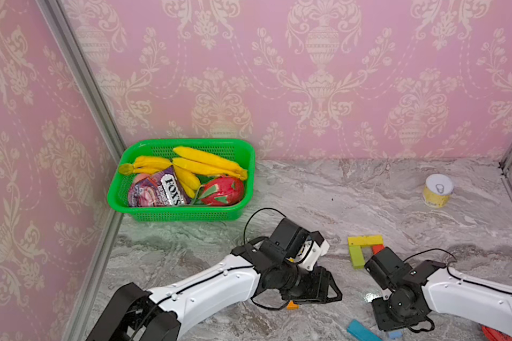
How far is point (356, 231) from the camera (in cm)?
107.6
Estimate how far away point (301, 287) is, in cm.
75.3
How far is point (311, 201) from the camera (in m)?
1.151
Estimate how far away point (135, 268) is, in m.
1.007
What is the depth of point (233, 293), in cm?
58.6
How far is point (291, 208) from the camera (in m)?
1.128
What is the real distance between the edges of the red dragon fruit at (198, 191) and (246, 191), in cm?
12.7
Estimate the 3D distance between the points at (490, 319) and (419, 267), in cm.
16.0
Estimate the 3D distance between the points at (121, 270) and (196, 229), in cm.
21.1
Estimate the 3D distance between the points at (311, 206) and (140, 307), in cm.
68.7
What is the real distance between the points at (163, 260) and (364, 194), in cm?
58.3
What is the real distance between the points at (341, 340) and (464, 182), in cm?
62.0
